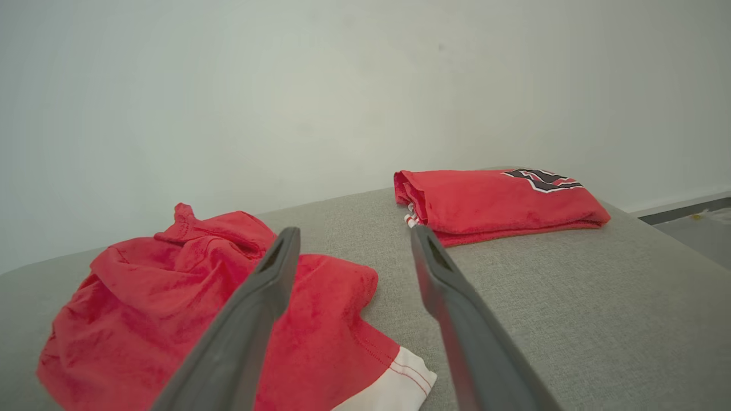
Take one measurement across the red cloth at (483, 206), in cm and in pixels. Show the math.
Physical span ~ 20.4 cm
Edges: (414, 208), (600, 204)
Apparent span = sqrt((600 - 414)**2 + (208 - 204)**2) = 186 px
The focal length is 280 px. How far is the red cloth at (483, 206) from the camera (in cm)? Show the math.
Depth = focal length * physical span / apparent span = 280 * 20.4 / 186 = 30.7 cm
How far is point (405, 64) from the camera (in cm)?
54.7
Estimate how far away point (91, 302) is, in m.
0.213
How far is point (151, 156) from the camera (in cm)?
58.4
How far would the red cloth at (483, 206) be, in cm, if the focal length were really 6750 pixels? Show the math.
Depth = focal length * physical span / apparent span = 6750 * 20.4 / 186 = 740.3 cm
